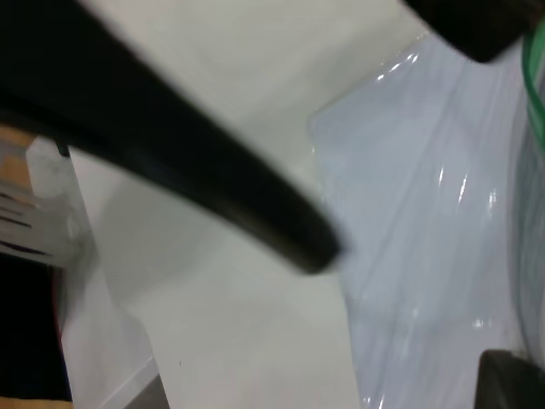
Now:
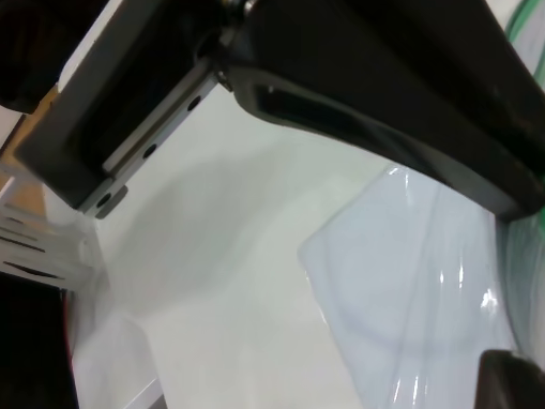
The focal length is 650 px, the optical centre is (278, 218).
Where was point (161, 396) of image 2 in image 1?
[156, 377]
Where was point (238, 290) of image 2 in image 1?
[244, 279]
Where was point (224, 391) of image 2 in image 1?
[231, 389]
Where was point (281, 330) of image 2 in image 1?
[294, 324]
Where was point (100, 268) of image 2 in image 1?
[89, 244]
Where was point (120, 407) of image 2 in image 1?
[113, 388]
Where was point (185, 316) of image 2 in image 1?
[186, 305]
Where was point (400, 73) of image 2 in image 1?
moved
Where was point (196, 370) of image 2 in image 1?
[199, 366]
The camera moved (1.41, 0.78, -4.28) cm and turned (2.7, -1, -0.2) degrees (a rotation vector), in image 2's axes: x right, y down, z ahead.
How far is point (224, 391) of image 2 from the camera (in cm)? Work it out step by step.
Same point in image 1: (231, 389)
Lens distortion: small
Corrected for the turn = (231, 389) rotated by (-2.7, 1, 0.2) degrees = (241, 422)
Parallax in y = 422 − 391 = 31 px
Pixels from centre = 422 − 218 = 204 px
Depth = (focal length × move down − pixels from centre × move ahead) ÷ parallax = (650 × 0.78 − 204 × (-4.28)) ÷ 31 = (507 − (-873.12)) ÷ 31 = 1380.12 ÷ 31 = 44.5 cm
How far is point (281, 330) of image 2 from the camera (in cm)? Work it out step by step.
Same point in image 1: (294, 324)
Lens distortion: small
Corrected for the turn = (294, 324) rotated by (-2.7, 1, 0.2) degrees = (305, 356)
Parallax in y = 356 − 330 = 26 px
Pixels from centre = 356 − 218 = 138 px
Depth = (focal length × move down − pixels from centre × move ahead) ÷ parallax = (650 × 0.78 − 138 × (-4.28)) ÷ 26 = (507 − (-590.64)) ÷ 26 = 1097.64 ÷ 26 = 42.2 cm
